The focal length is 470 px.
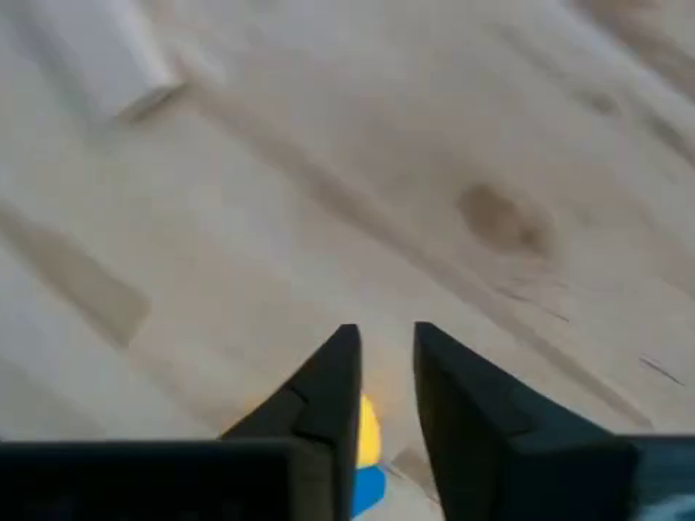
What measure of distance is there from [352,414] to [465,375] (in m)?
0.02

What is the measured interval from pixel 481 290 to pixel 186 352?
13.0cm

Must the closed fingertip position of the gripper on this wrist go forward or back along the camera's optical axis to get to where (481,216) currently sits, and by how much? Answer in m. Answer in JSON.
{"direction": "forward", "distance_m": 0.058}

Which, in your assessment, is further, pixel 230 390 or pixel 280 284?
pixel 230 390

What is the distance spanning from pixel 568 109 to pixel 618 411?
0.378ft

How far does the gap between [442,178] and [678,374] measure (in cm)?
11.2

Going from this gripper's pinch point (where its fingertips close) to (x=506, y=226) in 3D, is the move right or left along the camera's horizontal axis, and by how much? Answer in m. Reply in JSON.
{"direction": "right", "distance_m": 0.046}

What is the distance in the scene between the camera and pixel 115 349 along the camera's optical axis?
0.714 feet

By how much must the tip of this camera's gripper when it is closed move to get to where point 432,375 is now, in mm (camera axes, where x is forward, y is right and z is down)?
(-22, 5, 2)

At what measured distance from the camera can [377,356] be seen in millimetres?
192

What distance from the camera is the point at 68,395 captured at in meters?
0.23

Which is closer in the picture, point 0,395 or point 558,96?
point 558,96

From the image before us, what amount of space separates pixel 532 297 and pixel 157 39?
6.54 inches

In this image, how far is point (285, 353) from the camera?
20.0cm

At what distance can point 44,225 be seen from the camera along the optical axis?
0.20m

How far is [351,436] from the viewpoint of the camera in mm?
80

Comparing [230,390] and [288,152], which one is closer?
[288,152]

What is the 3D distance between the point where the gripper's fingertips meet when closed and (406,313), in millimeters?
76

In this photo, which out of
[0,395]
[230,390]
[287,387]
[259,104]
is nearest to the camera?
[287,387]

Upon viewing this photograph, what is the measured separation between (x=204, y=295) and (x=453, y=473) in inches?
5.76

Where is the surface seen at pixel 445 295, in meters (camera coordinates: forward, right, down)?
(0.179, 0.037, 0.013)

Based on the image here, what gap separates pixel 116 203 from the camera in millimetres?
194

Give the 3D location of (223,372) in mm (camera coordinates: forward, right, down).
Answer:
(209, -55, 50)

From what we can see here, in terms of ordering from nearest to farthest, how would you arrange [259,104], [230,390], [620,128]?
[620,128] → [259,104] → [230,390]

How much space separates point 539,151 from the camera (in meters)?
0.16

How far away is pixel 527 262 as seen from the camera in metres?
0.17

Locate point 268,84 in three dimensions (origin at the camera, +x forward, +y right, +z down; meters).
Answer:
(0.168, -0.028, -0.063)
